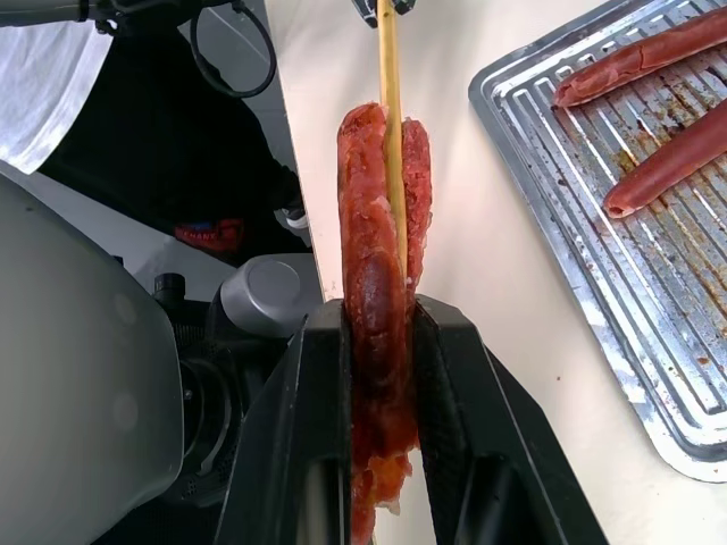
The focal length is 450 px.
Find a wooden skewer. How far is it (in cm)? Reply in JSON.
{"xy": [392, 176], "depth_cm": 9.8}
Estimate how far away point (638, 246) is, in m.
0.21
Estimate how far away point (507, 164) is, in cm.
23.6
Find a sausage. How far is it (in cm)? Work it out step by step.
Pixel: (702, 33)
Endpoints: (635, 42), (648, 73)
Size in pixels = sqrt((648 - 635)**2 + (73 - 42)**2) = 34 px
Real size ~ 1.6 cm
Distance from the camera = focal length * real size / size in pixels = 450 * 1.6 / 34 = 21.2 cm
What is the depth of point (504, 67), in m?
0.25
